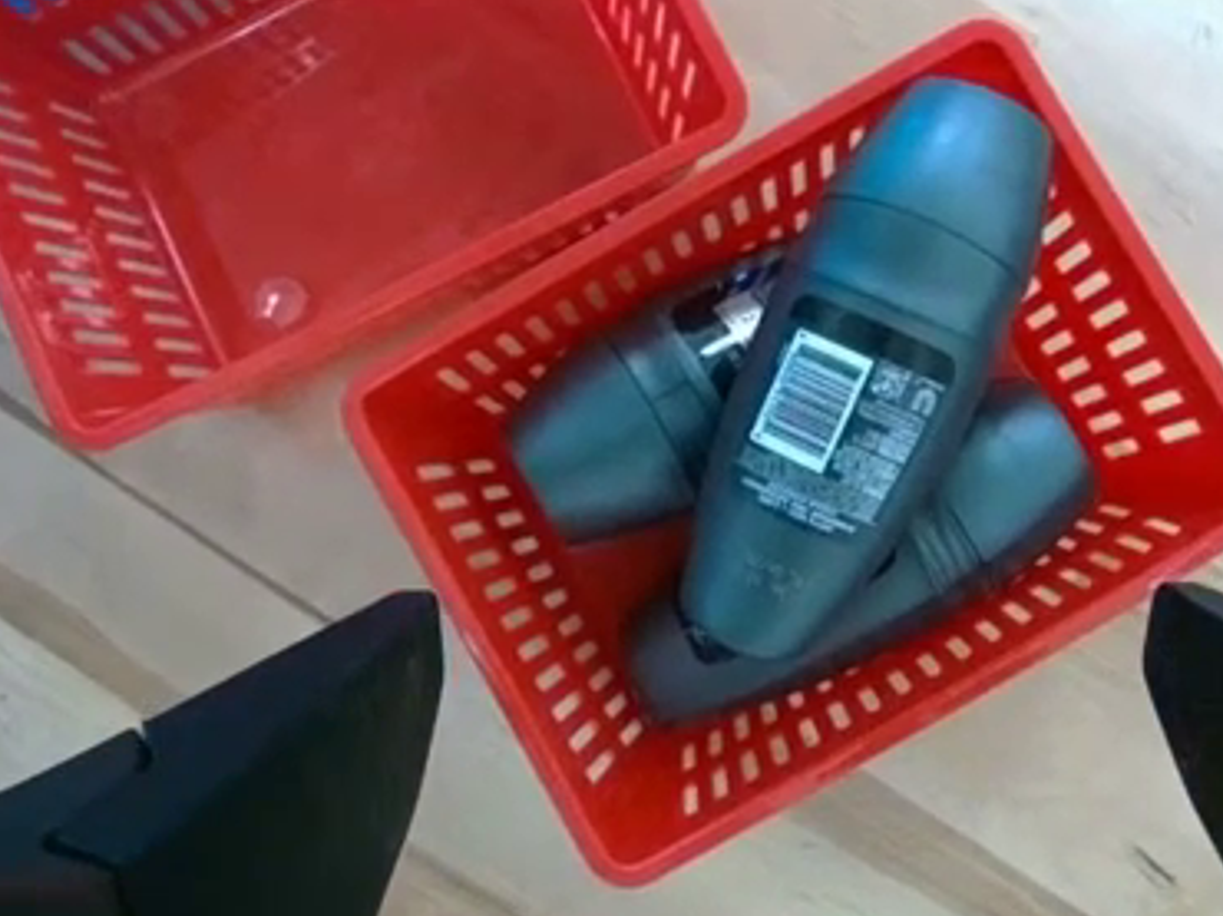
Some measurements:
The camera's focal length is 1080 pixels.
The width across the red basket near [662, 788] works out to 15cm.
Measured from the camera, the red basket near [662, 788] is 23cm away.
